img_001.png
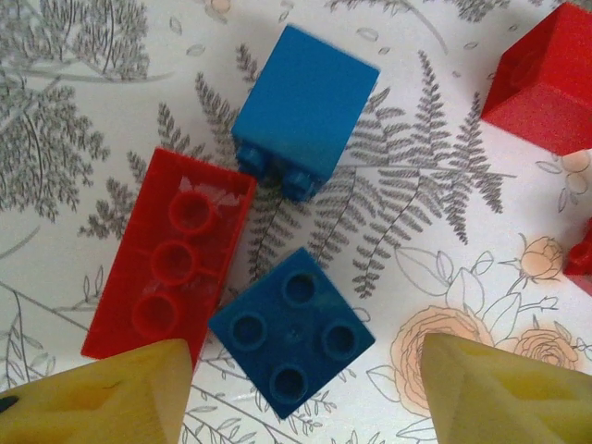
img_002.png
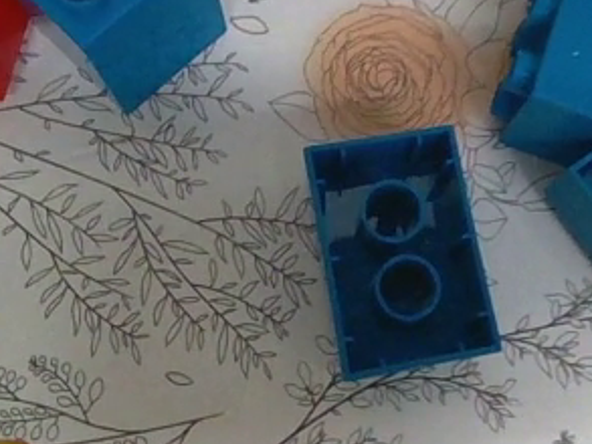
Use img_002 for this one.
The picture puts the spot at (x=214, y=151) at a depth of 18.6 centimeters.
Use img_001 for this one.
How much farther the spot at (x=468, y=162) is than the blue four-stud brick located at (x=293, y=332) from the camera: 5.2 centimeters.
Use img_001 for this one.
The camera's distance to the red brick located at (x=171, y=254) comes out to 10.9 centimeters.
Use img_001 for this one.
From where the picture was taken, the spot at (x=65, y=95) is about 12.9 centimeters away.
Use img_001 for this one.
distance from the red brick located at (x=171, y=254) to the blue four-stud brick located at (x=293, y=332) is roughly 4.5 centimeters
